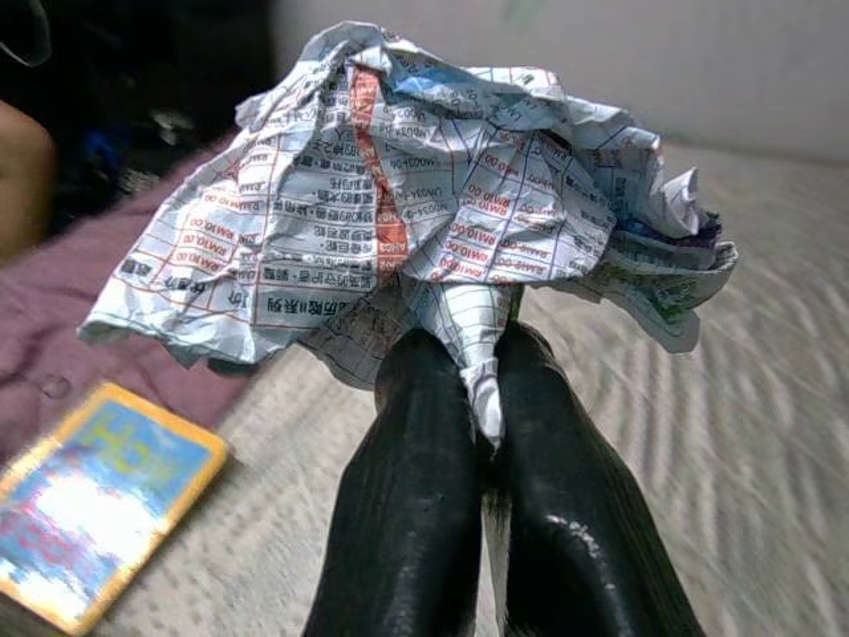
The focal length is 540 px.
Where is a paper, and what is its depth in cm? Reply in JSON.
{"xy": [385, 198], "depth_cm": 9.6}
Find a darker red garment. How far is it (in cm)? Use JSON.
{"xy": [43, 374], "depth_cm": 54.6}
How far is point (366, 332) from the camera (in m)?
0.12
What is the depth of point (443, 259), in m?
0.10
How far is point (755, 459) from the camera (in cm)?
53.9
